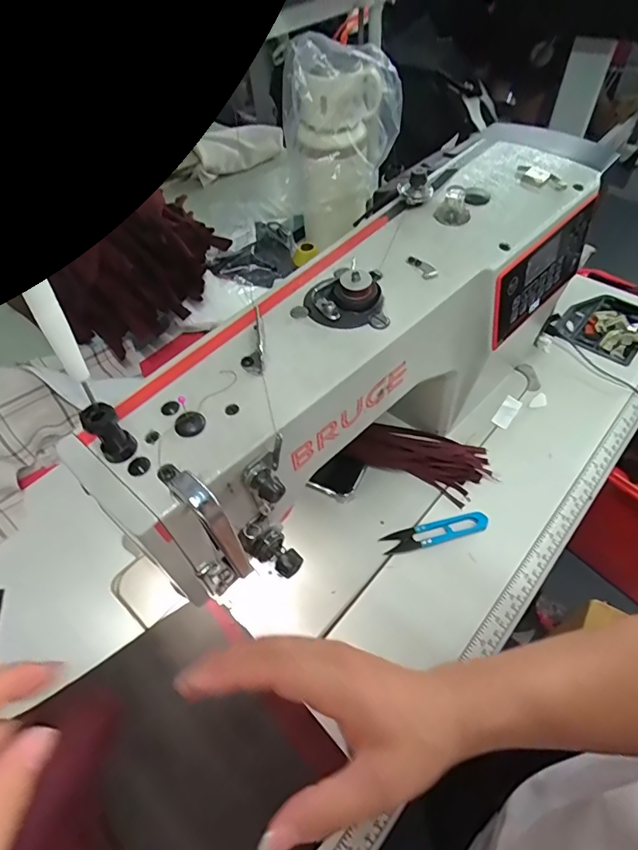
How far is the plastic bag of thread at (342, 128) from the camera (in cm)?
54.9
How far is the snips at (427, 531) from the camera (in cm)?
45.2
